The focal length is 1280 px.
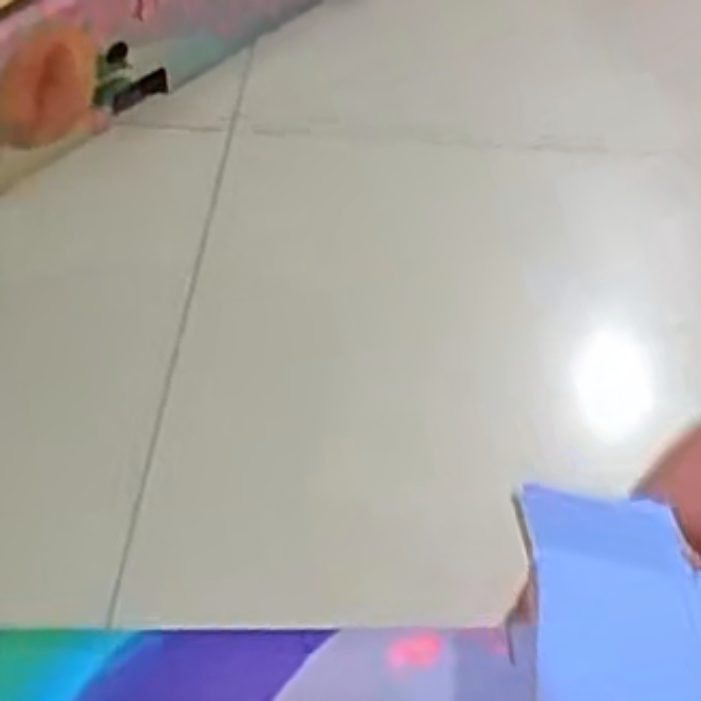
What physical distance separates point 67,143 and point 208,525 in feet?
0.692

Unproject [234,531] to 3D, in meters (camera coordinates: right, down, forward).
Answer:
(-0.054, 0.083, 0.593)

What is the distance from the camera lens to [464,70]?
1.018 m

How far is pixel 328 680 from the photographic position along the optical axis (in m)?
0.315

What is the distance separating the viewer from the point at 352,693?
312 millimetres

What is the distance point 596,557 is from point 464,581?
0.338 m

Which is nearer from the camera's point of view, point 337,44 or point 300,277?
point 300,277

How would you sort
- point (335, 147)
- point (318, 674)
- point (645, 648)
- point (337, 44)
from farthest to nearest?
1. point (337, 44)
2. point (335, 147)
3. point (318, 674)
4. point (645, 648)

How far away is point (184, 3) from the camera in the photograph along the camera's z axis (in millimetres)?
680

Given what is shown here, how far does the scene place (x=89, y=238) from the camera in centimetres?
63.8

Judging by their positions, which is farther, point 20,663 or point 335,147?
point 335,147

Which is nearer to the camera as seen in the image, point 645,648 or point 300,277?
point 645,648

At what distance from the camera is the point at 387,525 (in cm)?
61.0

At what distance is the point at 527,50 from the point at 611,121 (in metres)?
0.133

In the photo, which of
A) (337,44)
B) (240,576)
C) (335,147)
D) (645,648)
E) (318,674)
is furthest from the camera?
(337,44)

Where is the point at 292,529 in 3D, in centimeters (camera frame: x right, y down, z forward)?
(-2.7, 8.3, 60.1)

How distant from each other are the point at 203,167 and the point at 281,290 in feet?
0.319

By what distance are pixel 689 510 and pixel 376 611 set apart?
0.315 metres

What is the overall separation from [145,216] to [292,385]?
119mm

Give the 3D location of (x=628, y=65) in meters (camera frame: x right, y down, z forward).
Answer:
(0.245, -0.251, 1.125)

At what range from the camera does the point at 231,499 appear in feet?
1.956

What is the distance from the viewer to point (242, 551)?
1.946ft

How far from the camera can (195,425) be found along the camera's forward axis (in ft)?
1.971
